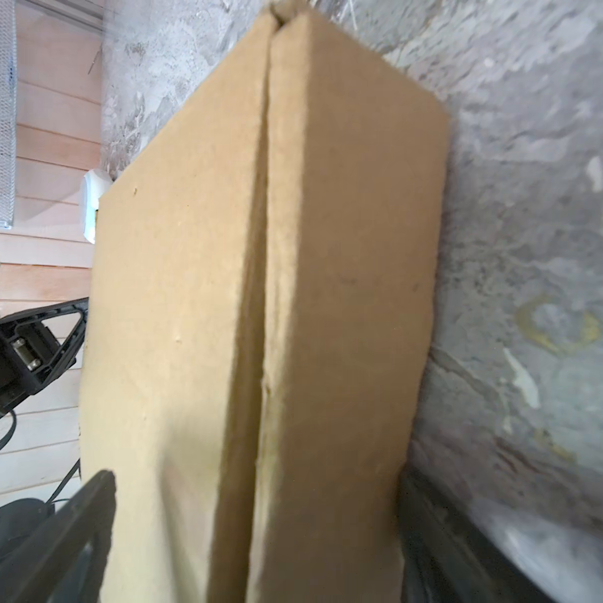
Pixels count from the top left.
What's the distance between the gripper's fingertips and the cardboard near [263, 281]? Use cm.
about 5.9cm
